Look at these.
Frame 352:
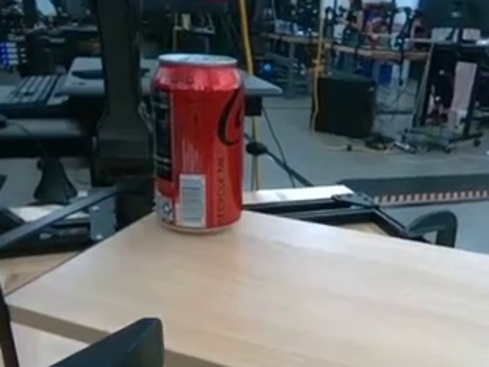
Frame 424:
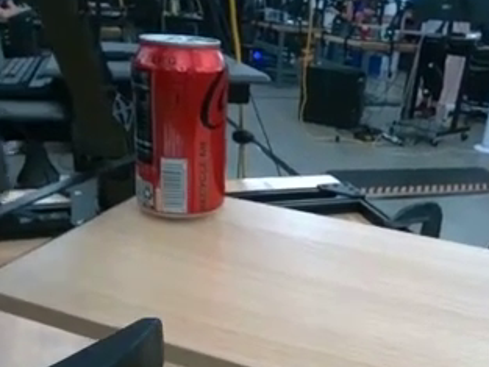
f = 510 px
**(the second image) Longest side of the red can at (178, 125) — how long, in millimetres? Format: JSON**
{"result_mm": 124}

